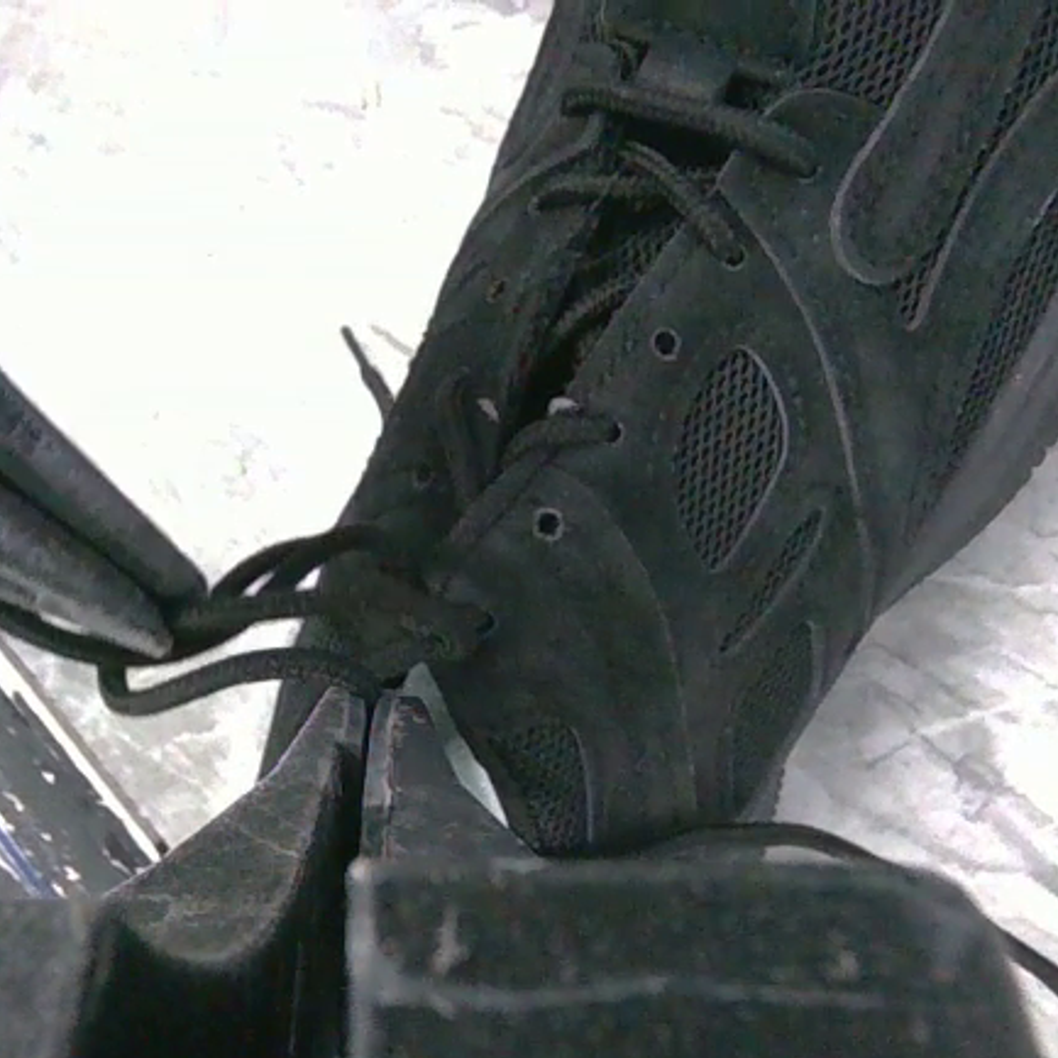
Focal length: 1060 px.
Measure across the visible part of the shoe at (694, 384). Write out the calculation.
Actual size: about 9.7 cm
Edge pixels: (469, 229), (946, 557)
Size in pixels = sqrt((946 - 469)^2 + (557 - 229)^2) = 579 px
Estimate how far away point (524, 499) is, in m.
0.143
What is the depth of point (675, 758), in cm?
16.0
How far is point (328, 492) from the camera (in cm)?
28.9
